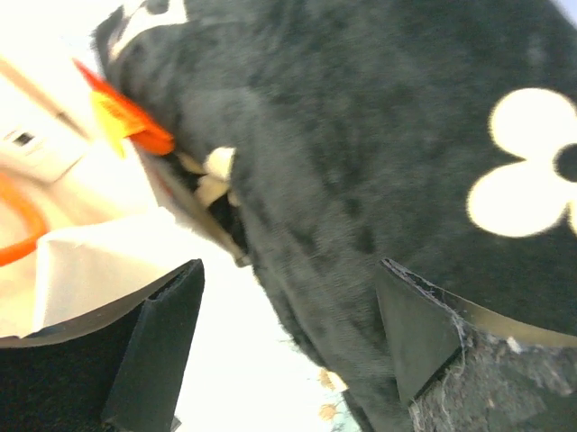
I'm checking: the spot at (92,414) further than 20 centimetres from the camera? no
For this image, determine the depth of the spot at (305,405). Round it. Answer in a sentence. In camera coordinates, the spot at (305,405) has a depth of 40 centimetres.
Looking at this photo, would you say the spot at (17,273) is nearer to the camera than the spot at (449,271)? no
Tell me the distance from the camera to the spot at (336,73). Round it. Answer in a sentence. In this image, the depth of the spot at (336,73) is roughly 22 centimetres.
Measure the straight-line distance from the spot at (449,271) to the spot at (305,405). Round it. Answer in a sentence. The distance separating the spot at (449,271) and the spot at (305,405) is roughly 28 centimetres.
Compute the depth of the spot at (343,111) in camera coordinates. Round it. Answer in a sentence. The distance from the camera to the spot at (343,111) comes out to 22 centimetres.
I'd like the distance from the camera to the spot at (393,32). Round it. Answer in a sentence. The depth of the spot at (393,32) is 22 centimetres.
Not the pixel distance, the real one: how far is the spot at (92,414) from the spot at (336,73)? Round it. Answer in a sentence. Going straight from the spot at (92,414) to the spot at (336,73) covers 21 centimetres.
